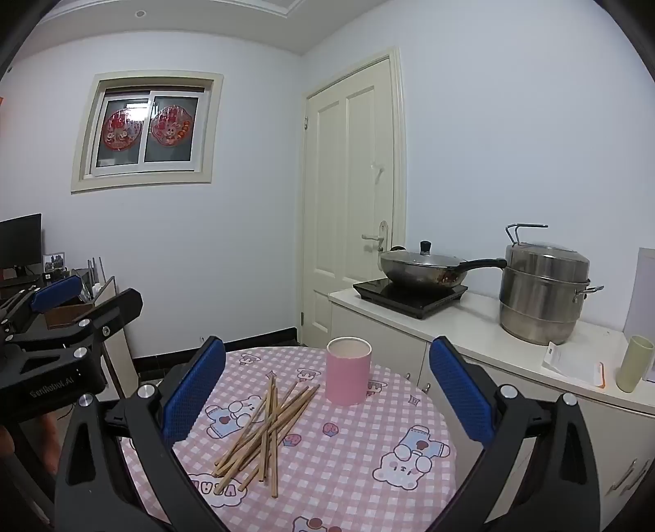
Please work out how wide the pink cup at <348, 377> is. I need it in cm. Approximately 7.6 centimeters
